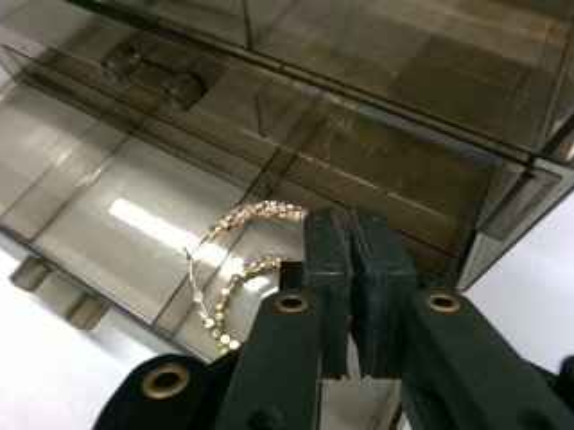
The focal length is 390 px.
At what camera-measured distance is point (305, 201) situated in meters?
0.158

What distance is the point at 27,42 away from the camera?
0.558ft

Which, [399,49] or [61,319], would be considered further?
[61,319]

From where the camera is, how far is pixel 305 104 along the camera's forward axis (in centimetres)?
10.5

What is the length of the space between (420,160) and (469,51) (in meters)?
0.032

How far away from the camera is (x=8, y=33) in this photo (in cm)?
17.1

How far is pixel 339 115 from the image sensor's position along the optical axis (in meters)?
0.101

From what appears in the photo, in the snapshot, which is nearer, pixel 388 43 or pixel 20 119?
pixel 388 43

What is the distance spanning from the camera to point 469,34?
0.226ft

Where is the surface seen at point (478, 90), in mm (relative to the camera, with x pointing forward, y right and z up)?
(76, 38, 25)

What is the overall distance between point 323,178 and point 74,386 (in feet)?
0.376

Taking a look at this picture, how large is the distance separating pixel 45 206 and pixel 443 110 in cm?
15.7

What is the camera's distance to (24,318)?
14.3 centimetres

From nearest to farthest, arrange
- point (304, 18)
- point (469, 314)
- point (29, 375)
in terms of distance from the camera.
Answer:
point (469, 314)
point (304, 18)
point (29, 375)

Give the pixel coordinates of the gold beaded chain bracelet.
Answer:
(234, 269)

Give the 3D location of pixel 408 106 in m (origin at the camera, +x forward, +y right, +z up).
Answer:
(0.088, 0.028, 0.025)

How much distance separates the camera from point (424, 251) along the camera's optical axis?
0.444ft

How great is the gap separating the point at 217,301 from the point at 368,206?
6.7 centimetres
